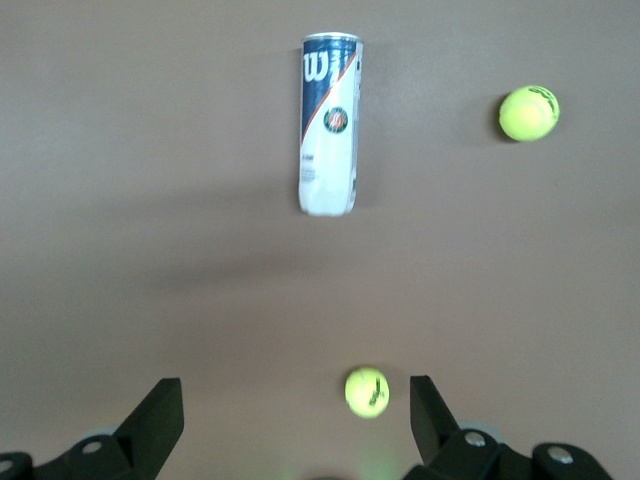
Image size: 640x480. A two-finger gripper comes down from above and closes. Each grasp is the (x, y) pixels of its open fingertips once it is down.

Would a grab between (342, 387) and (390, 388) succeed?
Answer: Yes

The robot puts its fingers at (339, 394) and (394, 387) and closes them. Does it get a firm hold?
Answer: Yes

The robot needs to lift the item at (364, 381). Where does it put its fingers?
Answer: [[338, 393], [394, 385]]

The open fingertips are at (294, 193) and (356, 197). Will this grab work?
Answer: No

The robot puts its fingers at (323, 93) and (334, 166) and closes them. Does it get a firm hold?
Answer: No

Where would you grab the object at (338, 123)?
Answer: [[292, 129], [364, 131]]

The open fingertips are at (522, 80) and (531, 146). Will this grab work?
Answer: Yes

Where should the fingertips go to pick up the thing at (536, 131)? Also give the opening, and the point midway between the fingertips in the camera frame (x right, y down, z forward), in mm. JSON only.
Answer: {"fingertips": [[523, 149], [525, 78]], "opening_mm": 86, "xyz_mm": [255, -160, 485]}

